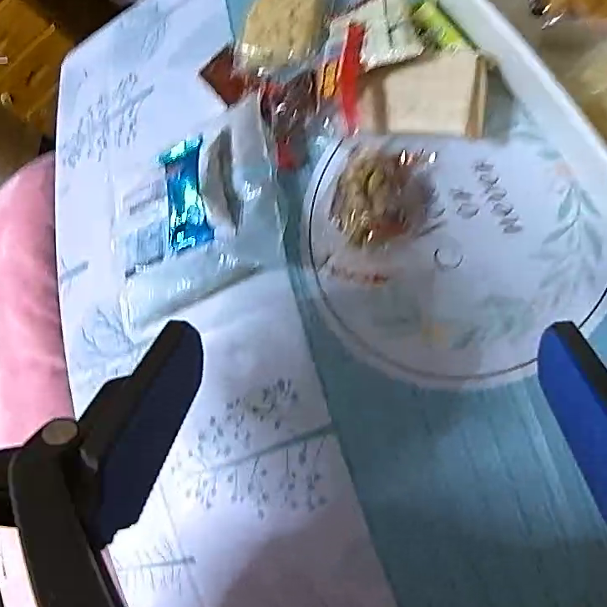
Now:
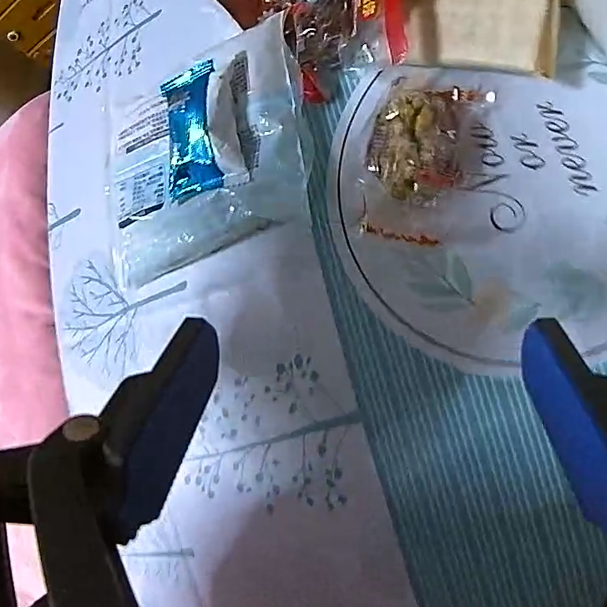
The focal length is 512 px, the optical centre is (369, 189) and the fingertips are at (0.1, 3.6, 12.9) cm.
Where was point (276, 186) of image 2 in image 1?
[258, 239]
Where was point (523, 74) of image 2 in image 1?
[457, 138]
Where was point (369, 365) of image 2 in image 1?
[340, 384]
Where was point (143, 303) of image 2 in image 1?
[146, 342]
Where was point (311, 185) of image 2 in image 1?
[286, 237]
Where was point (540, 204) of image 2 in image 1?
[476, 245]
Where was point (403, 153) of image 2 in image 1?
[358, 209]
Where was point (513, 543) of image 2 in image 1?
[473, 538]
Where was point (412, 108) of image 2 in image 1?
[365, 171]
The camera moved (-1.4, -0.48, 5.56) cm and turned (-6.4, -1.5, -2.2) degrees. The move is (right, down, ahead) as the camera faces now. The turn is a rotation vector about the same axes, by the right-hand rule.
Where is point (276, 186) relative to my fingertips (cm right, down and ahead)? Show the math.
In image 1: (258, 239)
Lens distortion: small
With the camera's turn undone = (258, 239) rotated by (6.4, 1.5, 2.2) degrees = (272, 178)
Shift in y = 178 - 186 = -8 px, too small to triangulate
Depth: about 25.7 cm
Right of the camera = (x - centre x) * depth / focal length = (276 - 369) * 25.7 / 512 = -4.7 cm
Down from the camera = (y - centre y) * depth / focal length = (186 - 189) * 25.7 / 512 = -0.2 cm
From the fingertips = (right, down, depth) - fingertips = (-4.7, -0.2, 25.7) - (0.1, 3.6, 12.9) = (-4.8, -3.8, 12.8) cm
Between the fingers? no
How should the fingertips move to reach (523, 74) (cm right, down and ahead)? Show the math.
In image 1: (457, 138)
Lens distortion: too large to triangulate
Depth: about 24.6 cm
Right of the camera: about 7.8 cm
Down from the camera: about -5.8 cm
From the fingertips = (right, down, depth) - fingertips = (7.8, -5.8, 24.6) - (0.1, 3.6, 12.9) = (7.7, -9.4, 11.7) cm
Between the fingers? no
